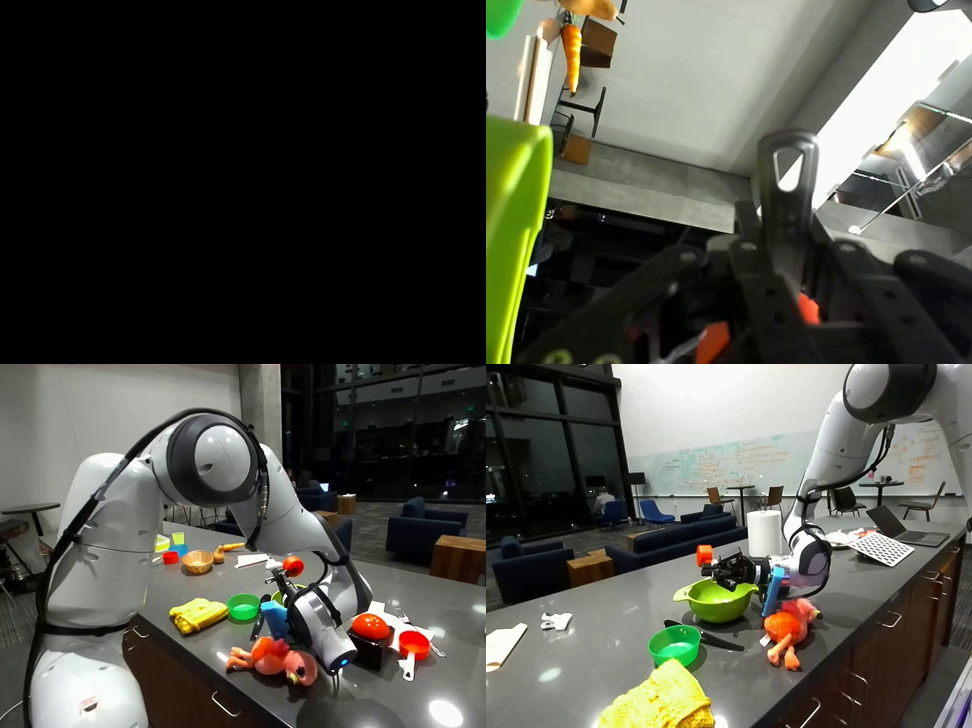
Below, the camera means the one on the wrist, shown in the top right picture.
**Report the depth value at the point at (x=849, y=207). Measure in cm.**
562.2 centimetres

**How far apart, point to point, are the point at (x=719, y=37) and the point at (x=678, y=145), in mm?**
1350 millimetres

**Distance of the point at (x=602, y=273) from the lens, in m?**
5.141 metres

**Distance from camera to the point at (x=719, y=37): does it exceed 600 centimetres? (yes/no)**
no

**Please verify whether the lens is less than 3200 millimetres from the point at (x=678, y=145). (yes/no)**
no

